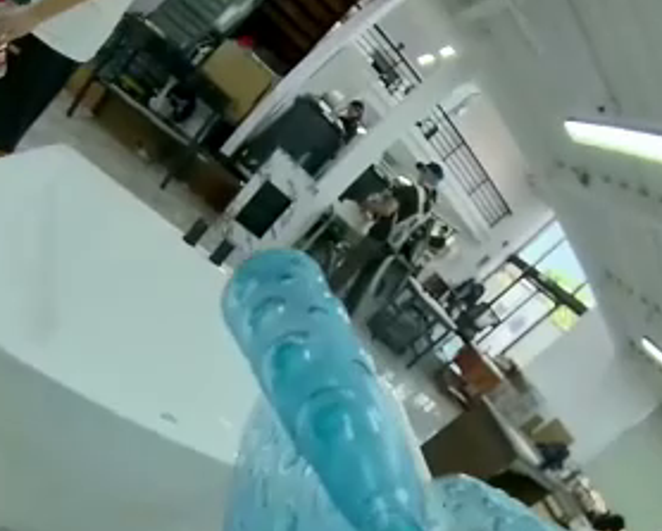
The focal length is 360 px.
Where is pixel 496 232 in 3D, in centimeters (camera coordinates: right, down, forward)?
(288.9, -70.0, 611.7)

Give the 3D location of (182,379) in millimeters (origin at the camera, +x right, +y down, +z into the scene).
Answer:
(-313, 219, 709)

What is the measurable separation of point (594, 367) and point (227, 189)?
20.903 feet

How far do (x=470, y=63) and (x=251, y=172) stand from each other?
7.871 ft

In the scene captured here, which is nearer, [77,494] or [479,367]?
[77,494]

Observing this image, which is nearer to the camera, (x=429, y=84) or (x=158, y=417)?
(x=158, y=417)

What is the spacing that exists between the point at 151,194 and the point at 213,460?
271.2 centimetres

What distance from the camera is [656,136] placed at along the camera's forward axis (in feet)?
5.600

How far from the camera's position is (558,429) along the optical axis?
16.385 ft

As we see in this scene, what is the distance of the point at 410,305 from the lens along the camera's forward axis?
4332 mm

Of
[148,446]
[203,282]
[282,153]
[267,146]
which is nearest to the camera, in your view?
[148,446]

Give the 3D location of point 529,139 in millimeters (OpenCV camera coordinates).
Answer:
(2112, -1515, 3710)

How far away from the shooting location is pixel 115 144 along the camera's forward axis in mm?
3074

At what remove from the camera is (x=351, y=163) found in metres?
3.597

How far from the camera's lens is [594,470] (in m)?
4.462

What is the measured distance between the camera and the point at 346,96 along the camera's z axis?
5.158 meters

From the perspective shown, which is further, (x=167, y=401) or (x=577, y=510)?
(x=577, y=510)

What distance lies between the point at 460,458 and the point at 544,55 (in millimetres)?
3318

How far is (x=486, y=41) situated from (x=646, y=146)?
205.1 centimetres

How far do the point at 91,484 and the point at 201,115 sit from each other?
3.719 m

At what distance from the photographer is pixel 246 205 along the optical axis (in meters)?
3.142

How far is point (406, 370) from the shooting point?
421.0cm

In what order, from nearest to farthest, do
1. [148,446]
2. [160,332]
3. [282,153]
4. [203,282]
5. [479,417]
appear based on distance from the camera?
[148,446] → [160,332] → [203,282] → [479,417] → [282,153]
